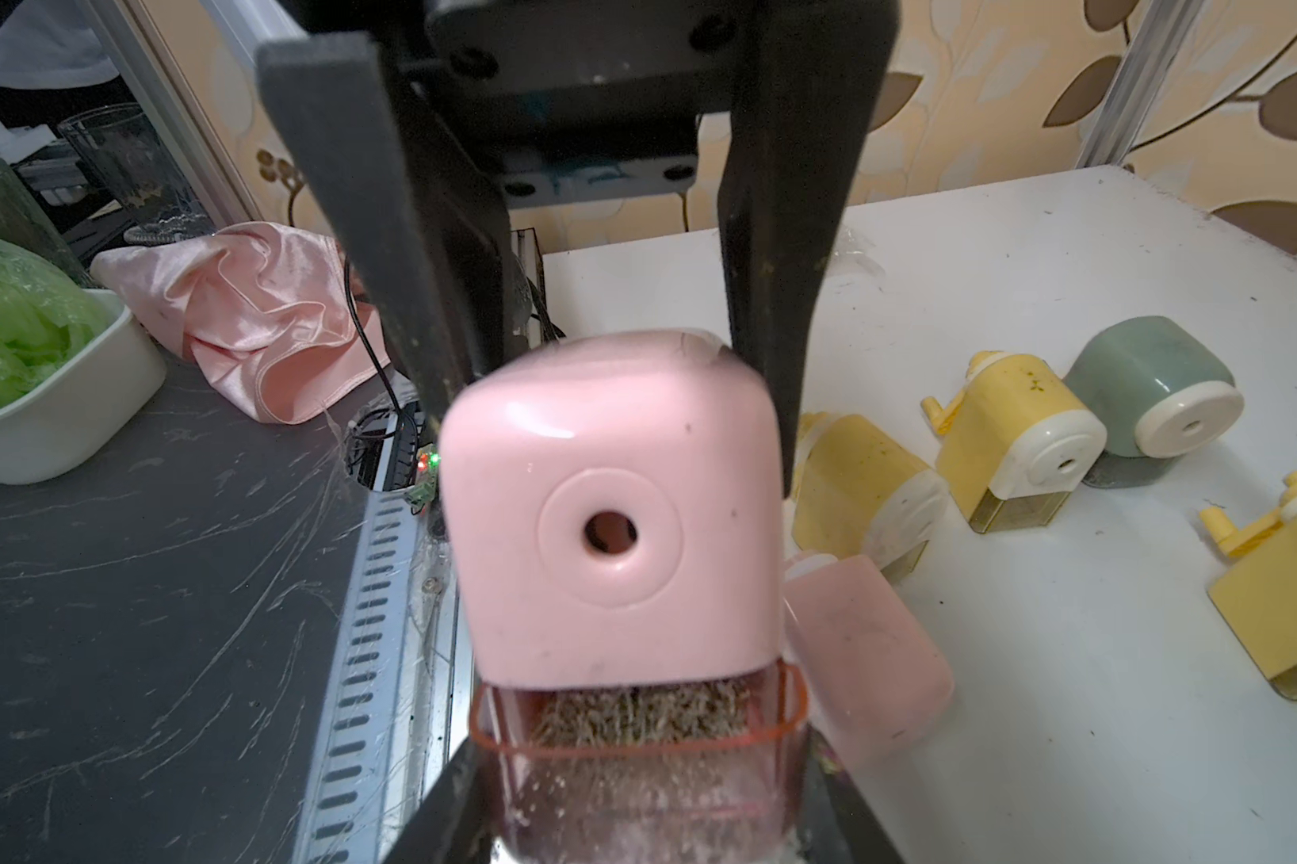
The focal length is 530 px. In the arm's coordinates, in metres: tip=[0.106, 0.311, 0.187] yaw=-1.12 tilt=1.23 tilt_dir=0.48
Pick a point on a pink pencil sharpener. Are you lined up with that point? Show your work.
Pink pencil sharpener: pixel (610, 477)
Spot straight below the gripper: (646, 770)
Gap right in the image: about -0.003 m
Gap up in the image: about 0.022 m
Image right, in the arm's axes = (cos(yaw), sin(yaw)) = (cos(-1.12), sin(-1.12)) = (0.436, -0.900)
Image up, in the arm's axes = (-sin(yaw), cos(yaw)) = (0.900, 0.436)
Move = gap right * image right + gap up * image up = -0.003 * (0.436, -0.900) + 0.022 * (0.900, 0.436) = (0.018, 0.012) m
Goal = tip + move = (0.106, 0.311) + (0.018, 0.012) = (0.124, 0.323) m
Length of the move = sqrt(0.018^2 + 0.012^2) = 0.022 m
Lined up (within 0.02 m)? 0.022 >= 0.02, so no
